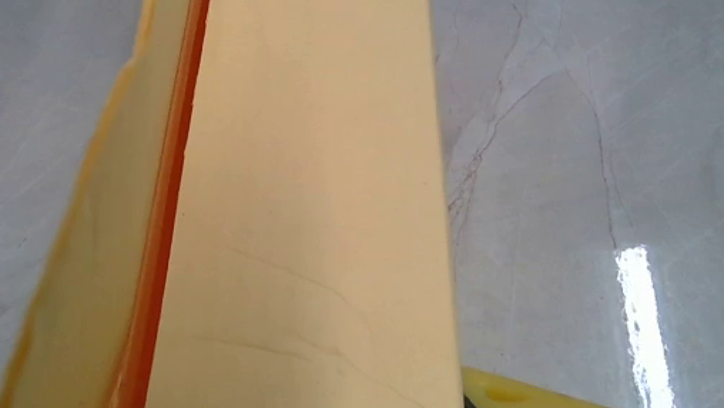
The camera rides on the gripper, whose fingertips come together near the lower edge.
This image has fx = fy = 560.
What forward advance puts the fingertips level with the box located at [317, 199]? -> Around 0.2 inches.
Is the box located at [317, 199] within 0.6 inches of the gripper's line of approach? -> No.
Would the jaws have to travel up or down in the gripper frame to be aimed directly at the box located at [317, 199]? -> Up.
